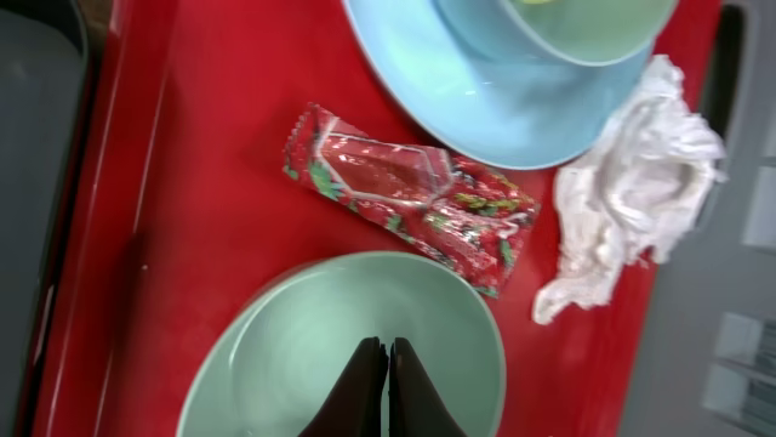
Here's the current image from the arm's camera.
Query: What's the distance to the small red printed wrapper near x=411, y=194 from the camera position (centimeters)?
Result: Roughly 17.6 cm.
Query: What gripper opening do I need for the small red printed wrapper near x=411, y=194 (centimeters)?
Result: Maybe 4.2 cm.
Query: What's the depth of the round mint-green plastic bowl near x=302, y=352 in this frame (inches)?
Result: Close to 6.3 in.
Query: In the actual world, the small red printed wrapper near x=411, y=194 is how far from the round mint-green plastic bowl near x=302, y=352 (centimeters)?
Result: approx 8.1 cm
